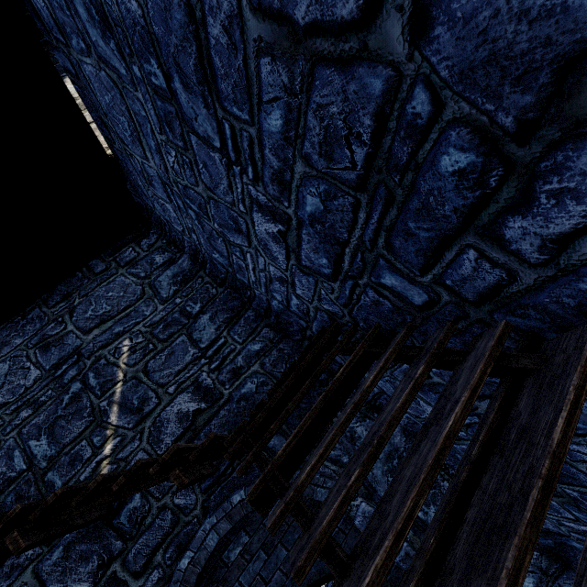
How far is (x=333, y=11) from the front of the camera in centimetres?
139

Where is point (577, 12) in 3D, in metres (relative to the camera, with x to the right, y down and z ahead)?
(0.91, -0.90, 0.94)

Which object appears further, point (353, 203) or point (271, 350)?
point (271, 350)

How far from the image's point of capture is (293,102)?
6.20 ft

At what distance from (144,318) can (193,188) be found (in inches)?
115

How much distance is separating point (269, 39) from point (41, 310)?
247 inches

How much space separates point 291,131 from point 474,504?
93.7 inches

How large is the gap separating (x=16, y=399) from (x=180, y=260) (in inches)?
139

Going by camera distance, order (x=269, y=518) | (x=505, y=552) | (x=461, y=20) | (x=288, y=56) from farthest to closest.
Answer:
(x=269, y=518), (x=288, y=56), (x=461, y=20), (x=505, y=552)

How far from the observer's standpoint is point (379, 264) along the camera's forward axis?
245cm

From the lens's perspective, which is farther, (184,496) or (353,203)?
(184,496)

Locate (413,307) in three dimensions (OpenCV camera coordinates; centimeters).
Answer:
(104, 12, 255)

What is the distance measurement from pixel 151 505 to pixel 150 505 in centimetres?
1

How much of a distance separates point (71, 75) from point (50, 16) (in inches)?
31.8

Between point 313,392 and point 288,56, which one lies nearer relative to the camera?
point 288,56

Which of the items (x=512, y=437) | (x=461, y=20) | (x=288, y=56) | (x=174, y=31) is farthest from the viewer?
(x=174, y=31)

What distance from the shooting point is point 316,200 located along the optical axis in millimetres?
2410

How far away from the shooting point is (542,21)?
100 cm

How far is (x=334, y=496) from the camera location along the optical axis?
174cm

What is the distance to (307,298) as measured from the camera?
3920 mm

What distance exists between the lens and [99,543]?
4035 mm

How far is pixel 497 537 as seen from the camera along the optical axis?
110cm

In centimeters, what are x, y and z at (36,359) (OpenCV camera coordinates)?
(-449, 116, 512)
